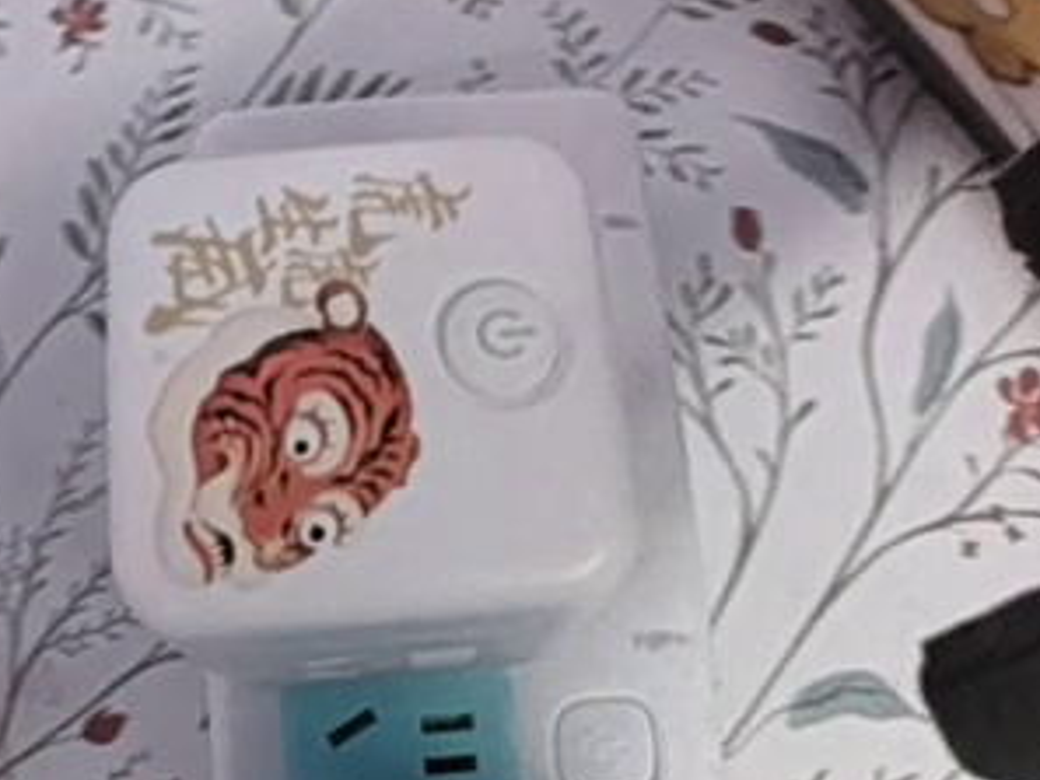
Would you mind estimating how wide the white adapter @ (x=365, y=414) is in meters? 0.055 metres
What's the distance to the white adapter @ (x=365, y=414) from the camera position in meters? 0.126 metres
